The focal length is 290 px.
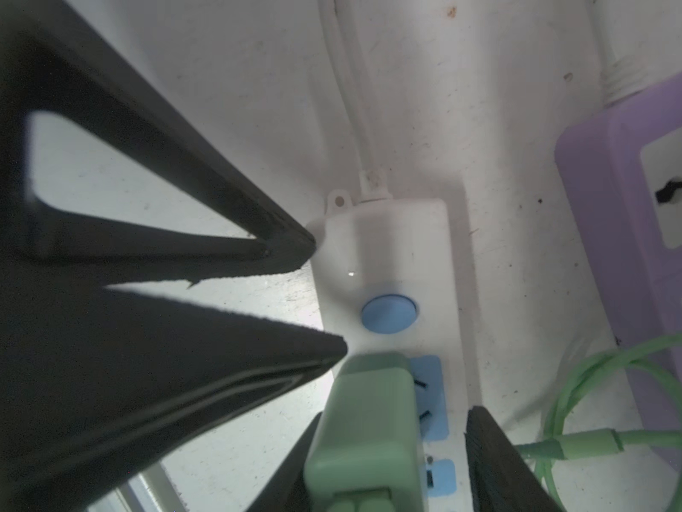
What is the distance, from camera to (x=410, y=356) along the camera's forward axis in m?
0.098

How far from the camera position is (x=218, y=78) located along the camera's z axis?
12.8 cm

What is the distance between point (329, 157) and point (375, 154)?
0.019 meters

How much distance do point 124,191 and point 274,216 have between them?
3.69 inches

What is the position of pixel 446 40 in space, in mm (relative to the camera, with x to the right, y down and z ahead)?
(41, -78, 108)

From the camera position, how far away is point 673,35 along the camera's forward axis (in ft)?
0.298

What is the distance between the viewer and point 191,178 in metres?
0.073

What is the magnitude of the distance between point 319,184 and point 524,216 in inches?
3.39

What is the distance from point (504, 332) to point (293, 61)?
5.44 inches

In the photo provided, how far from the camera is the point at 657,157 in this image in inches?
2.88

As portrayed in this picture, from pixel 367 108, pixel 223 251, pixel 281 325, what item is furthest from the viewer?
pixel 367 108

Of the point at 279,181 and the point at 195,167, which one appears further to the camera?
the point at 279,181

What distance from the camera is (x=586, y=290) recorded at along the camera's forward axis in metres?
0.107

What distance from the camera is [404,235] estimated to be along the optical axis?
0.093 metres

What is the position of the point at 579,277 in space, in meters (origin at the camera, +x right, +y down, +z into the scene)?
(0.103, 0.008, 0.107)

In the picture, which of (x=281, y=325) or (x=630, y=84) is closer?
(x=281, y=325)

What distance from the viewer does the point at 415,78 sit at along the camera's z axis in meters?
0.112

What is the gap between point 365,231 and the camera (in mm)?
95

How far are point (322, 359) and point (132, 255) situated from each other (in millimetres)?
58

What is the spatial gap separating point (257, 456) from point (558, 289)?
0.534 feet

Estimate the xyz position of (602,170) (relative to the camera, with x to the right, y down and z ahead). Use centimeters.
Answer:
(8.6, -2.7, 8.2)

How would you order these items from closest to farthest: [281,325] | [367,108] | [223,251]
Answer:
[281,325] < [223,251] < [367,108]
